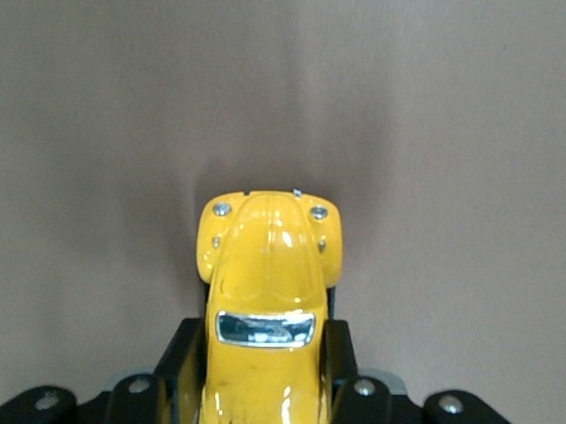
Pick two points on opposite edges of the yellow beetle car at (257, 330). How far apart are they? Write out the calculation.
True size ≈ 3.2 cm
Edges: (207, 330), (322, 330)
Apparent size = 322 - 207 = 115 px
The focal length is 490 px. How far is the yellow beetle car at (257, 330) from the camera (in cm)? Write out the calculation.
Depth = focal length · true size / apparent size = 490 · 3.2 / 115 = 13.6 cm
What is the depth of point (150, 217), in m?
0.172
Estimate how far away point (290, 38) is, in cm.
16.5
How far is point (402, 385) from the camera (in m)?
0.181
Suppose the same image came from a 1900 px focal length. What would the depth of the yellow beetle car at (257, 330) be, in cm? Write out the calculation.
Depth = focal length · true size / apparent size = 1900 · 3.2 / 115 = 52.9 cm
